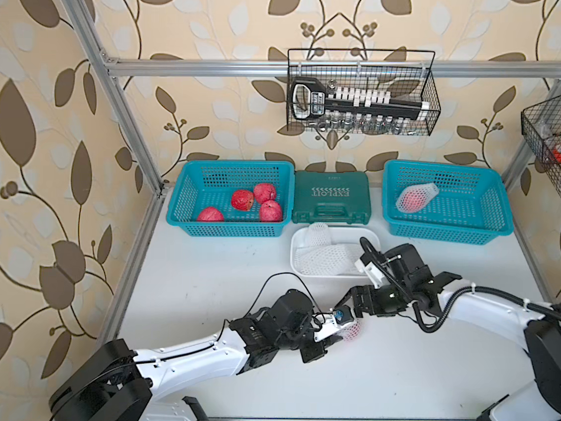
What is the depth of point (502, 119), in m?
1.064
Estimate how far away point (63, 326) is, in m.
0.817
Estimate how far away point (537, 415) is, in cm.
54.4
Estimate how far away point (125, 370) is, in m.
0.475
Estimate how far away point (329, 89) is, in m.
0.813
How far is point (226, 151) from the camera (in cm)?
116.6
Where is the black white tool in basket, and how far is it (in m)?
(339, 106), 0.859 m
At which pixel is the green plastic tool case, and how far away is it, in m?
(319, 197), 1.140 m
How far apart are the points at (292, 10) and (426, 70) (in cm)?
36.0
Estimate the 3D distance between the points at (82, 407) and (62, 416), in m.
0.024
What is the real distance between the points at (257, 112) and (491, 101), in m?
0.658
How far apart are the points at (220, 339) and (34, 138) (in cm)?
56.6
